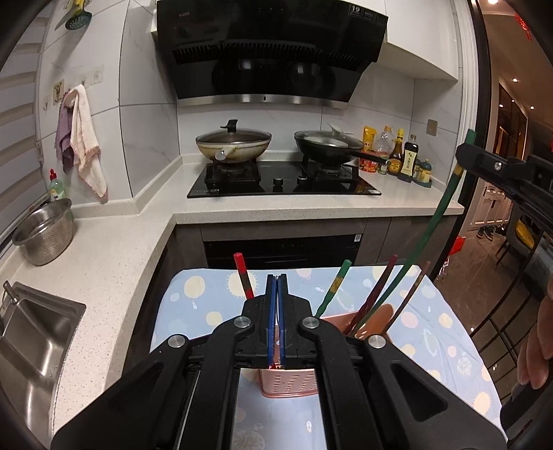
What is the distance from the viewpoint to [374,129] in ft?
3.61

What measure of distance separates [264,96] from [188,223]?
28.57 inches

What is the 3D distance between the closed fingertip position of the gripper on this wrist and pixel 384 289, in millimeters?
434

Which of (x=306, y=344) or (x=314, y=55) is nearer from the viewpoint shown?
(x=306, y=344)

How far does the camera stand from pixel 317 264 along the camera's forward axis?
830 millimetres

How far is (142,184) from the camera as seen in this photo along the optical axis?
2.093 feet

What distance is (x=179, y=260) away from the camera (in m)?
0.67

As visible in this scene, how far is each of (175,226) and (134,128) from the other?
0.37 meters

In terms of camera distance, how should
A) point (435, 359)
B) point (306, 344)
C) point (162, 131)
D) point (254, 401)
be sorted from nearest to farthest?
point (306, 344) < point (254, 401) < point (435, 359) < point (162, 131)

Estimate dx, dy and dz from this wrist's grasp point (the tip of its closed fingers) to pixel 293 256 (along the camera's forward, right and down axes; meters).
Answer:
(0.656, 0.061, 0.083)

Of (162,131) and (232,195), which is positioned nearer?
(232,195)

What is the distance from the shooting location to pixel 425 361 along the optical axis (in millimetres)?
278

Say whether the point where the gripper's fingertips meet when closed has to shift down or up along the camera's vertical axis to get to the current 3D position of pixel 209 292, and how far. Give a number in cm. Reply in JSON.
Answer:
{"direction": "down", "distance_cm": 11.2}

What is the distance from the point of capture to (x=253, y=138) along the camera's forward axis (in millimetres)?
782

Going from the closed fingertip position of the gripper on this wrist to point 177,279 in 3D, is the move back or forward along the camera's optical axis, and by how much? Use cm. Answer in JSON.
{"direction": "forward", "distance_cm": 31.8}

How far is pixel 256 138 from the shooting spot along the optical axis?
788 mm

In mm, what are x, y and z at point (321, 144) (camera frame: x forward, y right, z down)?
(796, 177, -320)

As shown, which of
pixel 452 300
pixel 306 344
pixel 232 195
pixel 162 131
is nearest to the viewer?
pixel 306 344

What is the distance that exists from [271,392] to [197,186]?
29.00 inches

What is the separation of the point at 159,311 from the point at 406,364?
1.521ft

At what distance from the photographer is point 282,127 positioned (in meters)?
1.08

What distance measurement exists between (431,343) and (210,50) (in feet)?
3.85

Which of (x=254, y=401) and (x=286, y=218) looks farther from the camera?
(x=286, y=218)

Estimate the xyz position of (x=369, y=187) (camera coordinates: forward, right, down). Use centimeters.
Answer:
(84.8, 40.0, -15.9)

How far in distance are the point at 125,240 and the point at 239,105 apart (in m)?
0.87

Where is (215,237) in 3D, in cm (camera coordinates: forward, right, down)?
(69.3, -20.6, 4.4)

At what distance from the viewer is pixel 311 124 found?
108.6 cm
